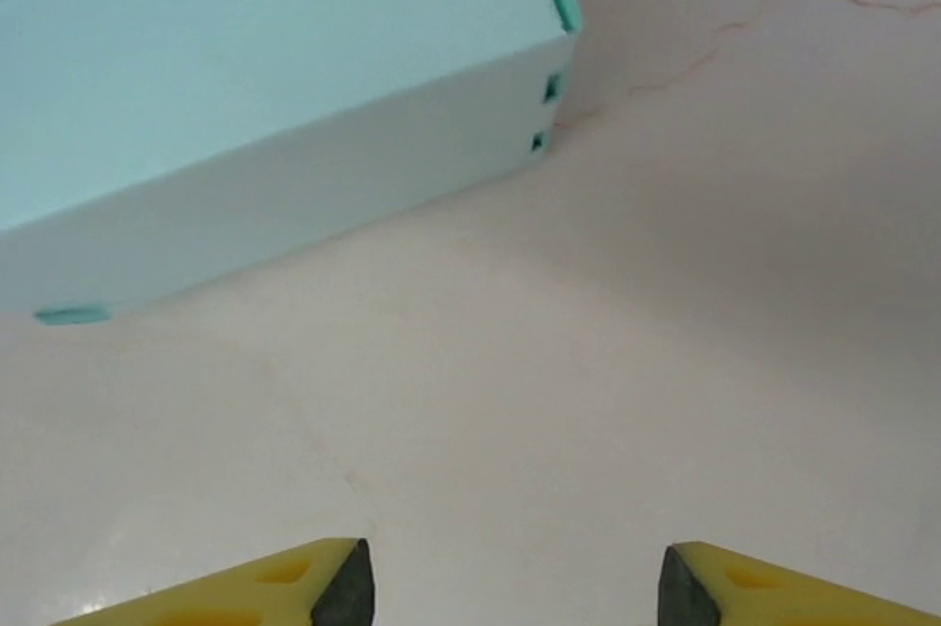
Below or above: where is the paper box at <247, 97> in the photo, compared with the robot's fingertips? Above.
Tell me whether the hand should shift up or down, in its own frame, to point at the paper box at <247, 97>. Up.
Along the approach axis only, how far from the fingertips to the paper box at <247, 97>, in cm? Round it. 6 cm.
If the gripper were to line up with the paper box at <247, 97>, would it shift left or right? Left.
